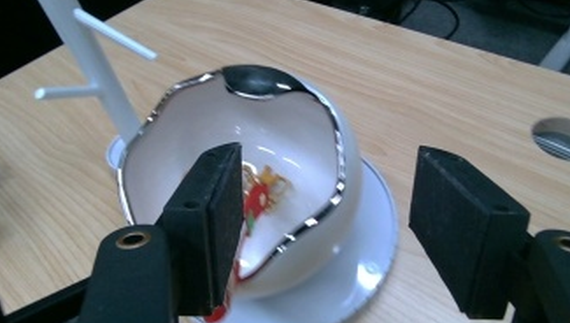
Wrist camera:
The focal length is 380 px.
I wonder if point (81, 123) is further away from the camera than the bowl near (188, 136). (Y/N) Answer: Y
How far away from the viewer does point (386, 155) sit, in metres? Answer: approx. 0.311 m
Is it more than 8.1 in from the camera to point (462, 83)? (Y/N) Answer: Y
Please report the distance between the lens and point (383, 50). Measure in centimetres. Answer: approx. 40.6 cm
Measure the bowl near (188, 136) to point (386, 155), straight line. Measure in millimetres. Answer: approx. 159 mm
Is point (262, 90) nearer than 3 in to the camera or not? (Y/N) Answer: N
